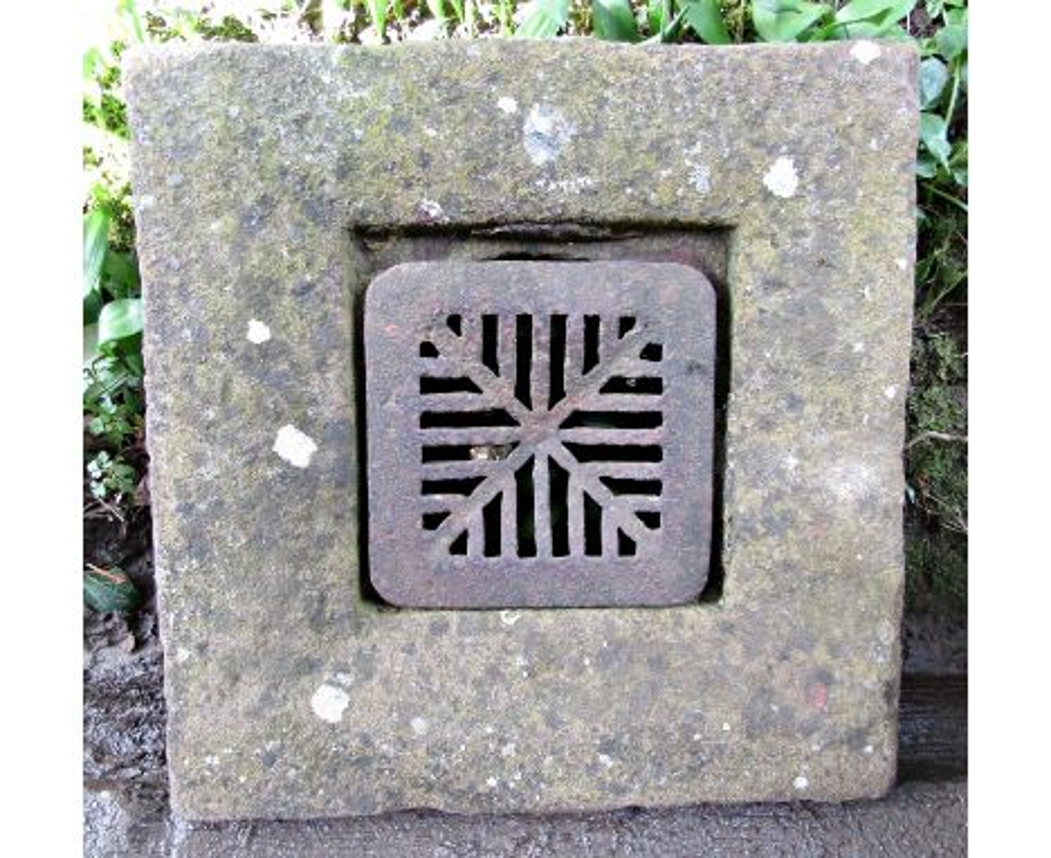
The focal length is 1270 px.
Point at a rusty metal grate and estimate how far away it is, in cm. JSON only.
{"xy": [537, 434], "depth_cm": 73.2}
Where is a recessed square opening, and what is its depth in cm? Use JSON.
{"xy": [526, 412], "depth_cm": 73.0}
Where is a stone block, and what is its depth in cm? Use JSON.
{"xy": [295, 418], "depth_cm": 72.4}
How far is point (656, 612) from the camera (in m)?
0.743
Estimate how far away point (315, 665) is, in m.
0.730
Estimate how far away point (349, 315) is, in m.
0.728
